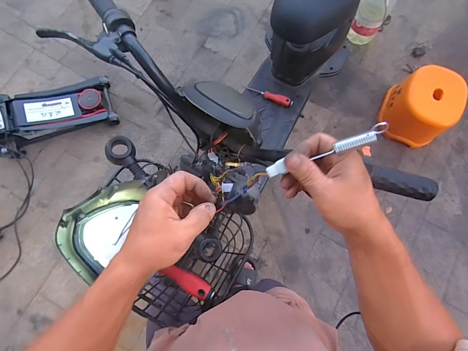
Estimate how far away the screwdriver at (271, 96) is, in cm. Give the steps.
Edges: (245, 88), (292, 104)
Physical size across the line of sight ≈ 18.9 cm
Size in pixels = √((292 − 245)² + (104 − 88)²) = 50 px
Focal length ≈ 280 px
Distance = focal length × physical size ÷ size in pixels = 280 × 18.9 ÷ 50 = 105.8 cm
